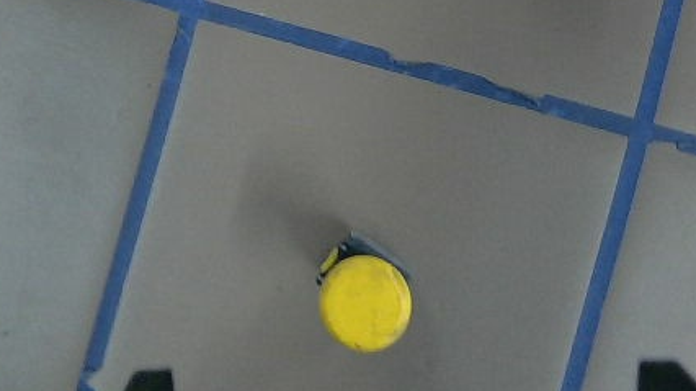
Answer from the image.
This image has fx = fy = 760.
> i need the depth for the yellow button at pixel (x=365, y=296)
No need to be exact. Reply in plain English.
The yellow button at pixel (x=365, y=296) is at a depth of 12 inches.
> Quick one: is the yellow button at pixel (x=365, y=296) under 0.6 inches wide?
No
